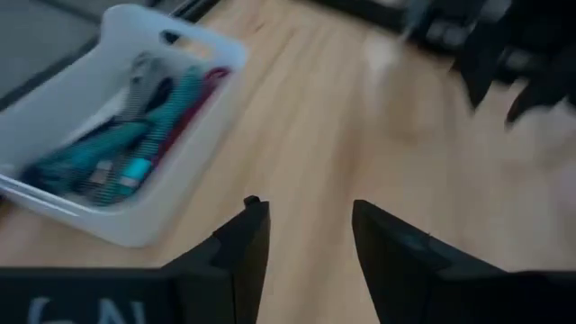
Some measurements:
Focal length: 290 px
the point at 344,172 camera distance	307mm.
the point at 22,50 to the point at 496,214 dist	2004mm.
nearest pick (the point at 328,130, the point at 22,50)	The point at 328,130.
